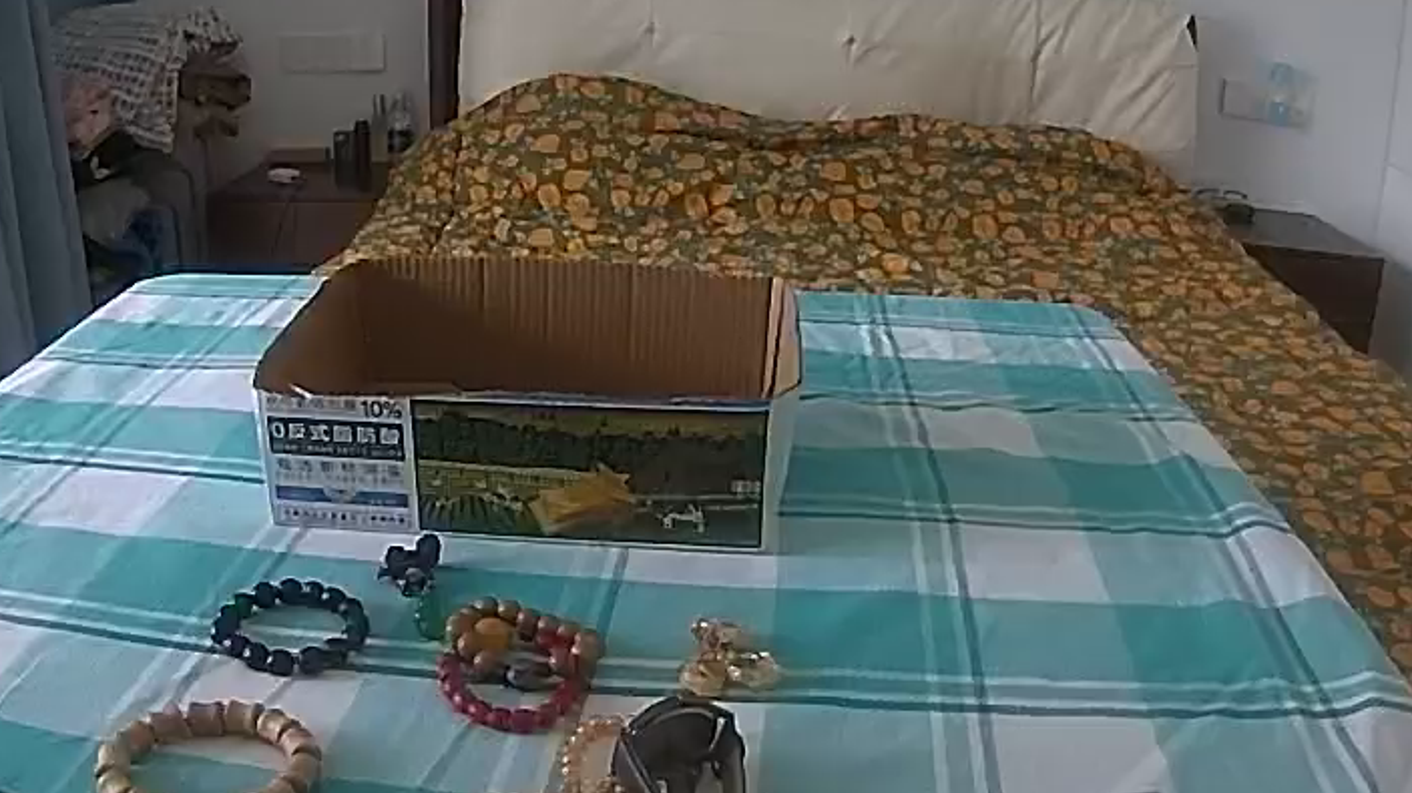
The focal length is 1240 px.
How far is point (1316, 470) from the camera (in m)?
1.279
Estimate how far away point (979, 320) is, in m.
0.950
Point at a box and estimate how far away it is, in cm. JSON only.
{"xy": [452, 424], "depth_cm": 60.8}
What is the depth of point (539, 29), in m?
2.502
